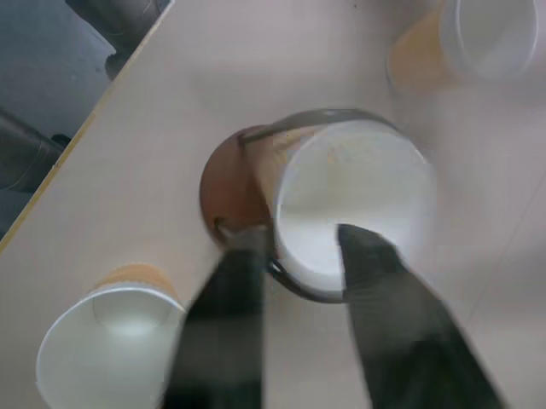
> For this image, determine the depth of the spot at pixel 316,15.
26.8 cm
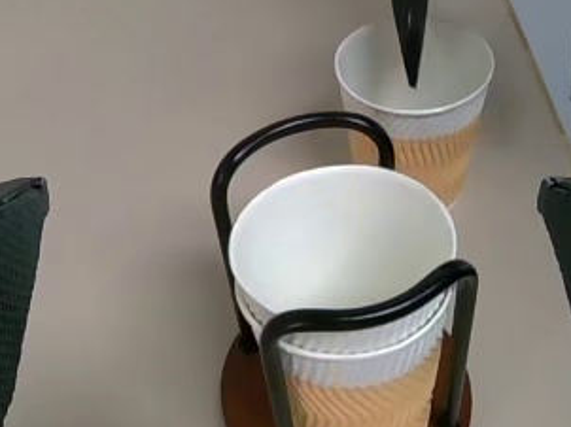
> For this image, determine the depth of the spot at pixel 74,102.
46.2 cm
